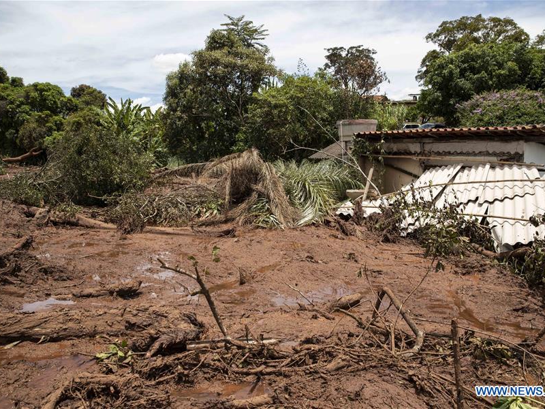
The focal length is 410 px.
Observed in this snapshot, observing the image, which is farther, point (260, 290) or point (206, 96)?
point (206, 96)

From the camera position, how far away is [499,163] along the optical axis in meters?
8.87

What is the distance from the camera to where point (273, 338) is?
4320mm

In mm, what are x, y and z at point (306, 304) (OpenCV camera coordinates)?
(479, 1391, 5660)

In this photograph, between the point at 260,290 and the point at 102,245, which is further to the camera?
the point at 102,245

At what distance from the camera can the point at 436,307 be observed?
18.2ft

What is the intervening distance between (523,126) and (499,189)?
1475mm

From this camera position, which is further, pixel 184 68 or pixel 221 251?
pixel 184 68

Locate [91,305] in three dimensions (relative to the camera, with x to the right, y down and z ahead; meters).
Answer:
(-2.43, 1.35, 5.48)

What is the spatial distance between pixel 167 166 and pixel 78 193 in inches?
172

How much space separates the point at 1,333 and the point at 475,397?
186 inches

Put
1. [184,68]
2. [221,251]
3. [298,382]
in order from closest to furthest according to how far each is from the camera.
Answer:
[298,382] → [221,251] → [184,68]

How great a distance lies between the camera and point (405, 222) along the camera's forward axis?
866 cm

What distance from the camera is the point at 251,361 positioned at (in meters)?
3.85

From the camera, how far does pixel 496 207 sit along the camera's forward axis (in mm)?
7575

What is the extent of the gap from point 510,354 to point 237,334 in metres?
2.74

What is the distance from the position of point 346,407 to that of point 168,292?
3.61m

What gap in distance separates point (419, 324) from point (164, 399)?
9.76 feet

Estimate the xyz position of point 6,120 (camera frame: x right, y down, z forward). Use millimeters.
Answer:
(-13320, -4177, 20472)

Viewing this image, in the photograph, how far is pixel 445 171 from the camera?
9.57 meters

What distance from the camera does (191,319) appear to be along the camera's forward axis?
4.58 meters

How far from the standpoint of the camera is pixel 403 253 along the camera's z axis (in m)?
7.83

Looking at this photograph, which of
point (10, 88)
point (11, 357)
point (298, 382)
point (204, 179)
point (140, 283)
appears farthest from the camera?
point (10, 88)
